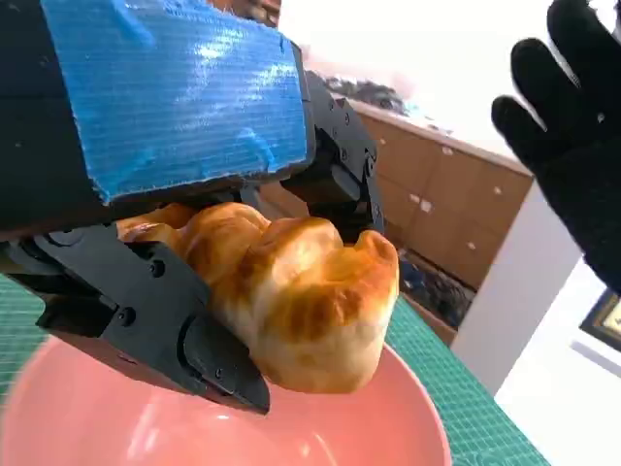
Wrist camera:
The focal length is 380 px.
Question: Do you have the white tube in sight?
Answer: no

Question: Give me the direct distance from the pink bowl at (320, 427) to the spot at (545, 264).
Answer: approximately 692 mm

